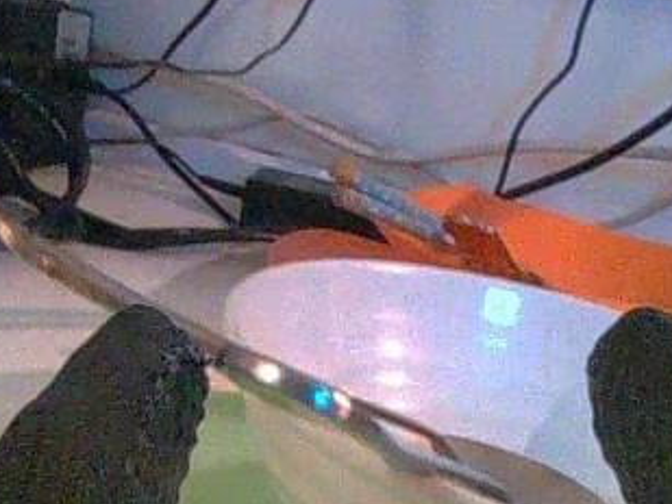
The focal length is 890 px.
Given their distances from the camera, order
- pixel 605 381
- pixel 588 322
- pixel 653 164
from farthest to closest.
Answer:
pixel 653 164, pixel 588 322, pixel 605 381

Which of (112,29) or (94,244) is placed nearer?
(94,244)

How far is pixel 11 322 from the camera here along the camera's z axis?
1.176ft

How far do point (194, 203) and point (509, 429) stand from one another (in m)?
0.357

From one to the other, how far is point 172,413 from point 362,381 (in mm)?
157

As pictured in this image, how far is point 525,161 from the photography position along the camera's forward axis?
0.564m

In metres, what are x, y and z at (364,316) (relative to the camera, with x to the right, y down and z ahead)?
(0.008, 0.019, 0.255)

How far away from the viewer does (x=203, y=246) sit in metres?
0.500

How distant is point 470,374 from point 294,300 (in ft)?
0.209

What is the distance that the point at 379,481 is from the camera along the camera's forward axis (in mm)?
148

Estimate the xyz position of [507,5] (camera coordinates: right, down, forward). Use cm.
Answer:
(10.7, -15.4, 56.0)

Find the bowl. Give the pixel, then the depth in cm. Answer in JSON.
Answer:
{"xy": [438, 357], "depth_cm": 26.4}

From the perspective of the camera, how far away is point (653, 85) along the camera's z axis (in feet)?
1.768

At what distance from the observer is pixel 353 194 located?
0.295 m

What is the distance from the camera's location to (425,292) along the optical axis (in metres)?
0.274

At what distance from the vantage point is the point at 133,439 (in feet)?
0.255

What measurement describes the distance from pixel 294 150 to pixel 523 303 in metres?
0.346

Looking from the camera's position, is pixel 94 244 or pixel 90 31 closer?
pixel 94 244
